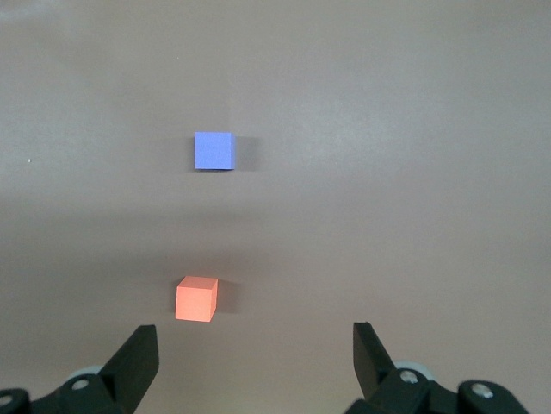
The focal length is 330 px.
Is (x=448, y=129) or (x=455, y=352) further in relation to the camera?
(x=455, y=352)

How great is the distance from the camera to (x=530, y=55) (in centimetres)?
57.6

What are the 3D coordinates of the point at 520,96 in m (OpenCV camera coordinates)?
(0.430, -0.199, 0.585)

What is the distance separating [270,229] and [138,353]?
493 millimetres

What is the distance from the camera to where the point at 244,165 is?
604 mm

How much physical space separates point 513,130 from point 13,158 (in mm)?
908

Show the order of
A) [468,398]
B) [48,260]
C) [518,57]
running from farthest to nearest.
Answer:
1. [48,260]
2. [518,57]
3. [468,398]

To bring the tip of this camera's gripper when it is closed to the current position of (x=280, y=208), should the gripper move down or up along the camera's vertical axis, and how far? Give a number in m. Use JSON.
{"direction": "up", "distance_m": 0.060}

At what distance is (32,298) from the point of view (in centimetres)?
63.8

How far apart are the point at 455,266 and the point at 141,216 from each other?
23.54 inches

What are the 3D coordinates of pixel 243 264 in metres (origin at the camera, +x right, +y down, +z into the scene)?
(-0.065, 0.105, 0.628)

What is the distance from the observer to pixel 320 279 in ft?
2.072

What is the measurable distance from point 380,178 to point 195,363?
0.505 metres

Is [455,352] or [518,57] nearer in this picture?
[518,57]

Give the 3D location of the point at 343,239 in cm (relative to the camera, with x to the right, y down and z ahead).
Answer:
(12.2, 5.8, 62.1)

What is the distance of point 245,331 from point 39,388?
43.3 cm

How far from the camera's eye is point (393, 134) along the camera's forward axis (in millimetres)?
595

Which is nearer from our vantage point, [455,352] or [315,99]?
[315,99]

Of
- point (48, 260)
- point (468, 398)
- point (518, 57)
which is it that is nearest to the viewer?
point (468, 398)

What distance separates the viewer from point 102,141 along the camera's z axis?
0.599 m

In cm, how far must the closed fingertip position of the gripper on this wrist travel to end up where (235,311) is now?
50.2

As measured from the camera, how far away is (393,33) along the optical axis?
1.877 ft

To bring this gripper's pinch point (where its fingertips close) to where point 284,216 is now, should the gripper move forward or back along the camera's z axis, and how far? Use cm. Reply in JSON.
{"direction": "forward", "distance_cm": 45.2}

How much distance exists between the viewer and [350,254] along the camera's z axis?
0.625m

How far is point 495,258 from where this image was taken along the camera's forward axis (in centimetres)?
62.4

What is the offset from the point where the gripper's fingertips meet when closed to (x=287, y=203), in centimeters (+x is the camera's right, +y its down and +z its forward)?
(2.8, -6.9, 44.9)

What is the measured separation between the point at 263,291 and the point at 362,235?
214 mm
